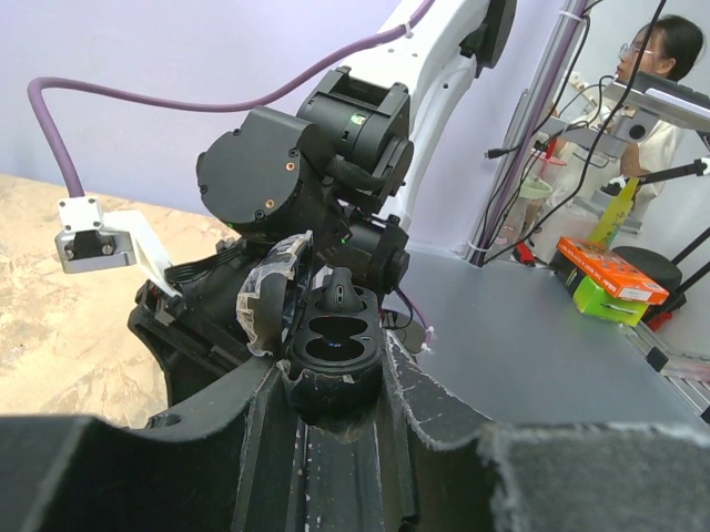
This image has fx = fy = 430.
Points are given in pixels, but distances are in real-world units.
The distance of the spot at pixel column 252, row 136 from the spot at pixel column 493, row 275 is about 63.4 centimetres.
Measured from the camera, the farther of the spot at pixel column 313, row 391 and the spot at pixel column 611, row 160 is the spot at pixel column 611, row 160.
In the real scene, the spot at pixel column 611, row 160 and the spot at pixel column 529, row 367 are separated by 49.4 centimetres, point to point.
In the comparison between the spot at pixel column 244, row 84 and the spot at pixel column 529, row 367, the closer to the camera is the spot at pixel column 529, row 367.
The straight-line distance between the spot at pixel column 313, row 391 and the spot at pixel column 244, row 84 is 66.3 centimetres.
